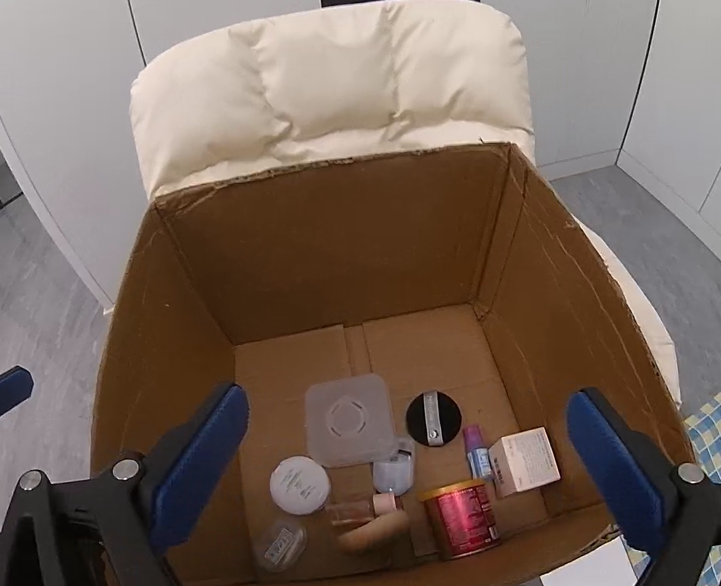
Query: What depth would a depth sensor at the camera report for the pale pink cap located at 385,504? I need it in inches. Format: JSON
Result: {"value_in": 11.6}
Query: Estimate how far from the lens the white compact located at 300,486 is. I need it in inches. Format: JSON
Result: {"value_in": 12.5}
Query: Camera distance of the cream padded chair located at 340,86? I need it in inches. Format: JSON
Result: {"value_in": 16.9}
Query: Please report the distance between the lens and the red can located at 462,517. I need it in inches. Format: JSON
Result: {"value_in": 10.3}
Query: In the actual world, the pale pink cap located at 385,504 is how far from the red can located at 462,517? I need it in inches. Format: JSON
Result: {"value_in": 2.6}
